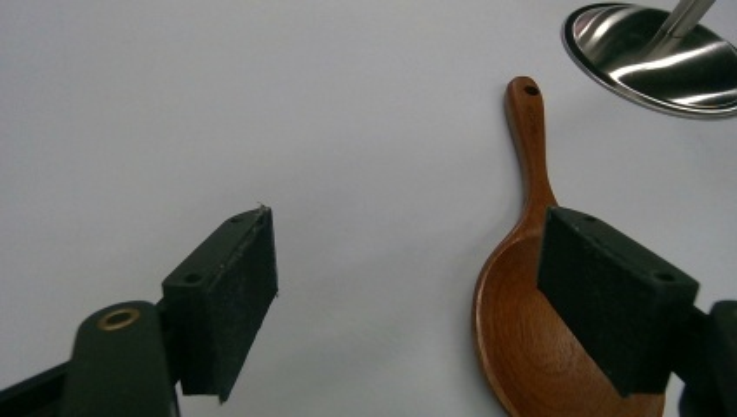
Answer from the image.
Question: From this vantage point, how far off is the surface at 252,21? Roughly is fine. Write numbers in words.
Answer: Twenty-eight centimetres.

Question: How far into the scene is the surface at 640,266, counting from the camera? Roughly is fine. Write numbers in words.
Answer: Seven centimetres.

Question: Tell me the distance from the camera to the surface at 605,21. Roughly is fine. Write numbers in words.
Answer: Thirty centimetres.

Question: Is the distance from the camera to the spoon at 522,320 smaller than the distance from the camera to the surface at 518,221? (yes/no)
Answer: Yes.

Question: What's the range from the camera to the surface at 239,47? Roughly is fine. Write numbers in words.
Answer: Twenty-six centimetres.

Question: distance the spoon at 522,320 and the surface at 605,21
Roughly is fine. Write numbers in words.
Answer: Twenty-eight centimetres.

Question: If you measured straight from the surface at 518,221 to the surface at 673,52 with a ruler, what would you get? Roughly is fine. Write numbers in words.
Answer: Twenty-two centimetres.

